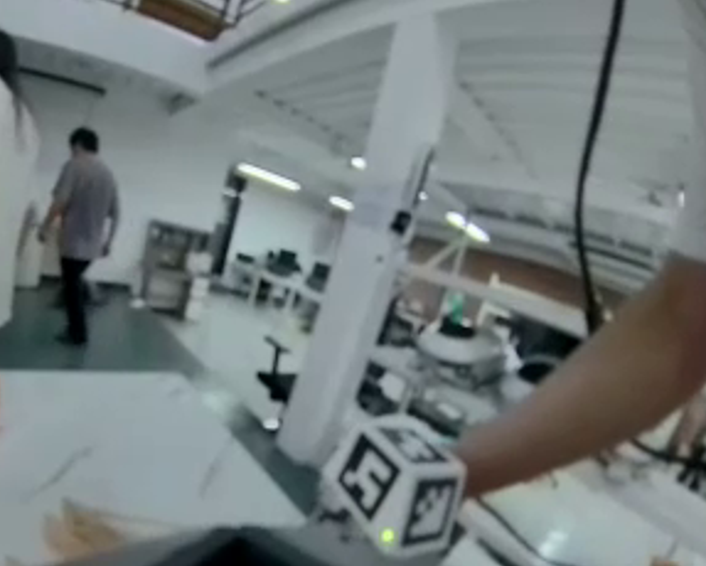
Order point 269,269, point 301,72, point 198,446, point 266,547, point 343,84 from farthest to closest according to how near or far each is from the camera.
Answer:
1. point 269,269
2. point 343,84
3. point 301,72
4. point 198,446
5. point 266,547

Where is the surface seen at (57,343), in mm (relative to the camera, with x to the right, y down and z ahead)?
(-2056, 377, 2040)

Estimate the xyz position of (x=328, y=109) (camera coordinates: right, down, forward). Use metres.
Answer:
(-0.186, -1.786, 3.785)

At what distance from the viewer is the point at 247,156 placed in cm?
479.9

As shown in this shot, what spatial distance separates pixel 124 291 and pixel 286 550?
182.73 inches

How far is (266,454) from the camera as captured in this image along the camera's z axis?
1.831 metres

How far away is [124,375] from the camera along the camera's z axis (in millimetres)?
609

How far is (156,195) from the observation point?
12.975 feet

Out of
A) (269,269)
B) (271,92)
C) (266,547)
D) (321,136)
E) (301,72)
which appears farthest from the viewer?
(269,269)

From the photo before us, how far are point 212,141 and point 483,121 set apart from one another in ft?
10.107

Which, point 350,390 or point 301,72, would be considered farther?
point 301,72

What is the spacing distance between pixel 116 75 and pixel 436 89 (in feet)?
11.330

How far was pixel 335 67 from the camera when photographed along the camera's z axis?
2.552m

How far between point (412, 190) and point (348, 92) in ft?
6.553

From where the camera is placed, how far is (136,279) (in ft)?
13.043

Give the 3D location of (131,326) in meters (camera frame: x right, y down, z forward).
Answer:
(-2.019, 0.360, 2.988)

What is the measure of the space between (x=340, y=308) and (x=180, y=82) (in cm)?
273.3

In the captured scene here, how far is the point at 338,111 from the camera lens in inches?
148.90

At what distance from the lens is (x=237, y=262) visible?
16.532 ft

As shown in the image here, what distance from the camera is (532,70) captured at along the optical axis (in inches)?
89.87

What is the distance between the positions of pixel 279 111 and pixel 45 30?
2377 mm

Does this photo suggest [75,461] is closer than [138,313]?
Yes

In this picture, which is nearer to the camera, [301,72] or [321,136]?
[301,72]
